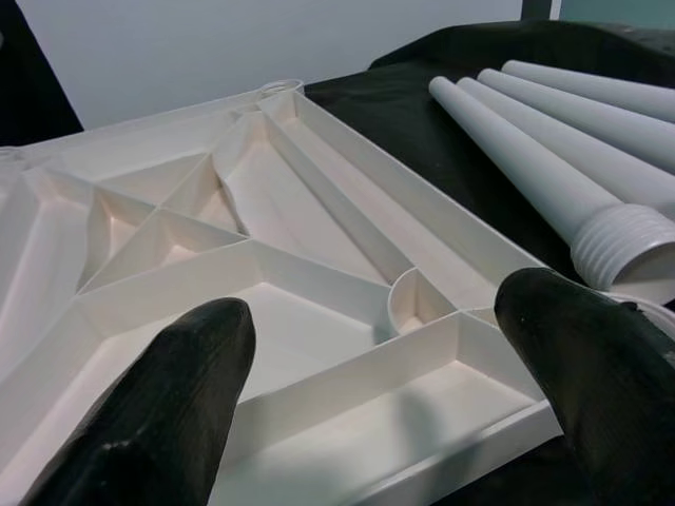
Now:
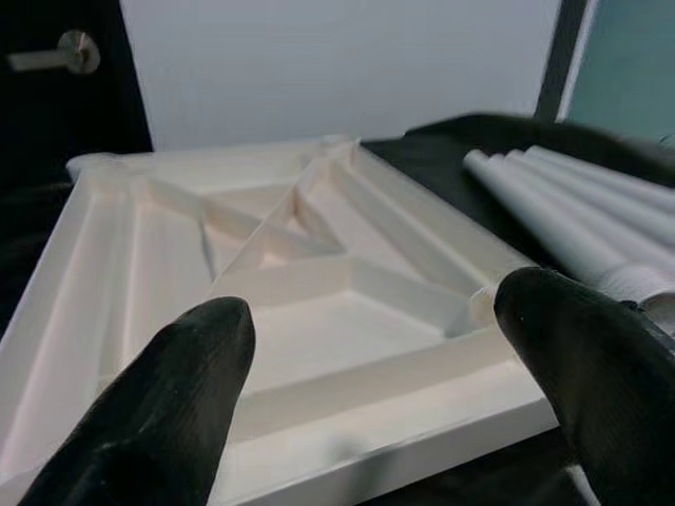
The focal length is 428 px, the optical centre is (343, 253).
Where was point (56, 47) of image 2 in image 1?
out of view
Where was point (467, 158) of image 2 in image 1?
[432, 86]
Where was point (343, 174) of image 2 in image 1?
[276, 129]
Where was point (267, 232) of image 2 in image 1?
[166, 220]
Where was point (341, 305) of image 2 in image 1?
hidden
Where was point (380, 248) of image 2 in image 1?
[306, 220]
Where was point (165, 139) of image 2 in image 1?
[98, 114]
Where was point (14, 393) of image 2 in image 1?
out of view
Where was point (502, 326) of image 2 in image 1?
on the gripper
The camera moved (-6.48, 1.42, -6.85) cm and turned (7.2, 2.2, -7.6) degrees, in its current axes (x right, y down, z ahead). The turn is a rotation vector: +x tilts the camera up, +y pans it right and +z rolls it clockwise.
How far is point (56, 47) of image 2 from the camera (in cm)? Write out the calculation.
Same point in image 1: out of view, so can't triangulate
Depth by eye: about 66.1 cm
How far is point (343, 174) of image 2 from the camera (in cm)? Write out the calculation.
Same point in image 1: (276, 129)
Lens distortion: small
Corrected for the turn = (276, 129) rotated by (-7.2, -2.2, 7.6) degrees = (274, 176)
Disparity in x = 274 - 343 = -69 px
Pixels from centre = 274 - 343 = -69 px
Depth = (focal length * move right - pixels from centre * move ahead) / disparity = (428 * (-6.48) - (-69) * (-6.85)) / (-69) = (-2773.44 - 472.65) / (-69) = -3246.09 / (-69) = 47.0 cm
